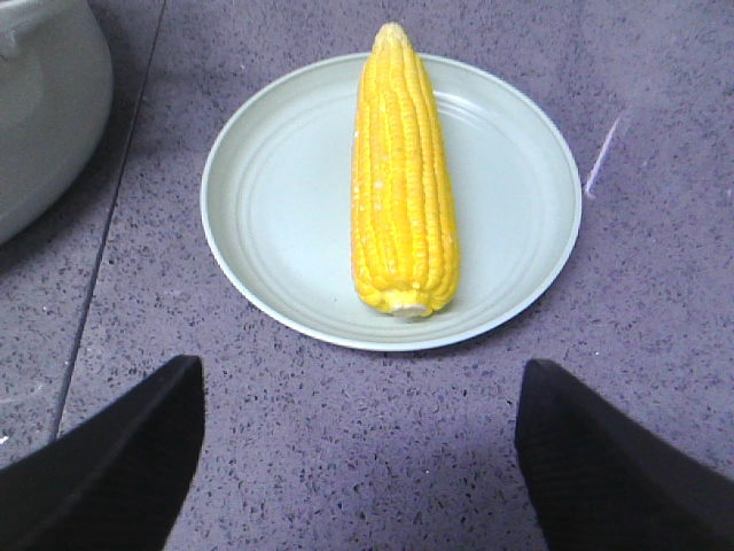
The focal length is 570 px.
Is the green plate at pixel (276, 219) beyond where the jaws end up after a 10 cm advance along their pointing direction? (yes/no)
Yes.

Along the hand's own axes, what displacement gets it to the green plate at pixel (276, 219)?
47 mm left, 20 mm down, 192 mm forward.

